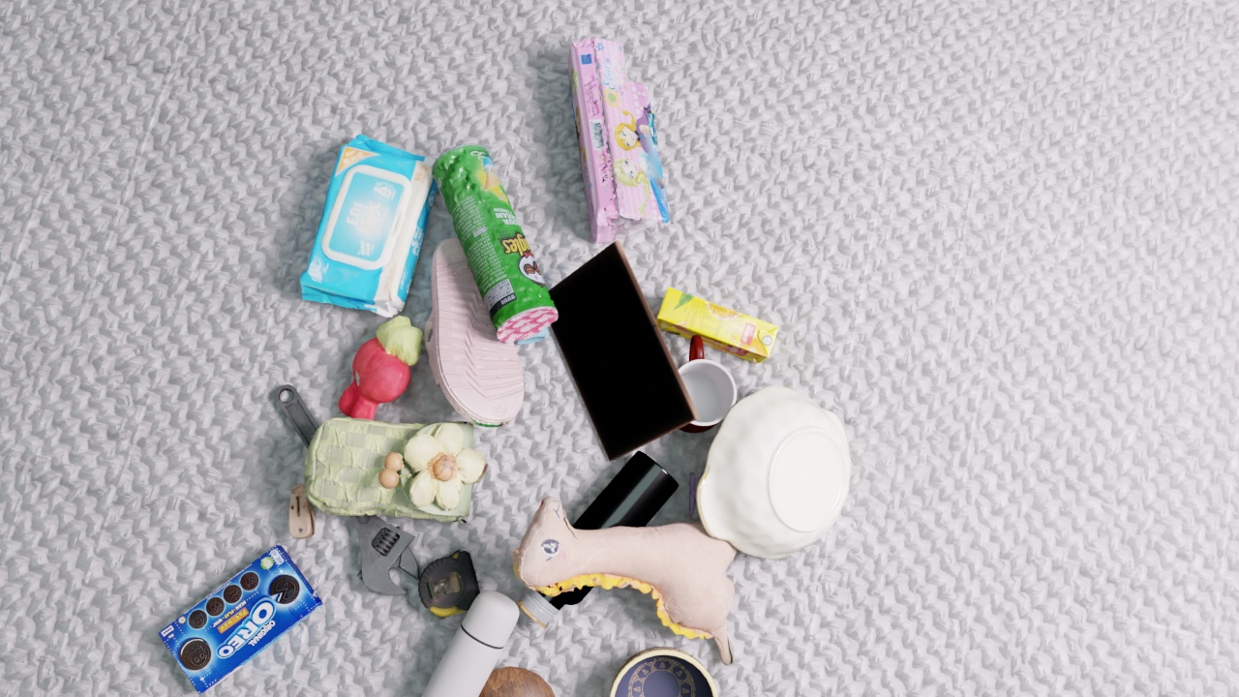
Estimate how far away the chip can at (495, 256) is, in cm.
98.2
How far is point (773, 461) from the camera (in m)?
0.923
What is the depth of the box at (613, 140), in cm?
104.5
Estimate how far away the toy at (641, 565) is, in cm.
91.8
